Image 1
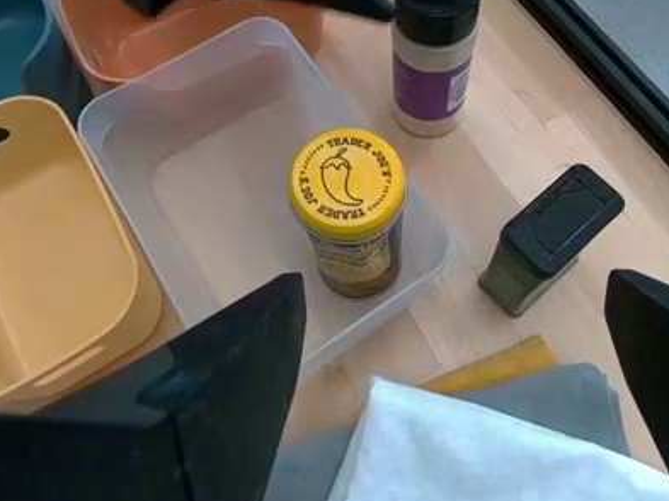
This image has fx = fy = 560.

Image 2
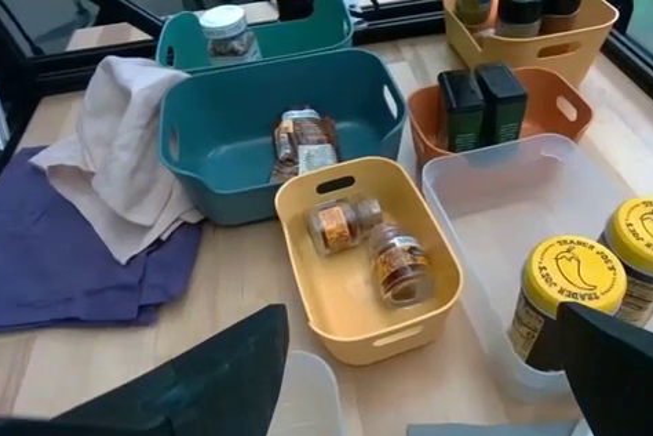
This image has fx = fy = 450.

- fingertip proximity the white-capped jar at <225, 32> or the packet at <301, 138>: The packet.
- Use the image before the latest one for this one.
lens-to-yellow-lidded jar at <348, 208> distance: 22.5cm.
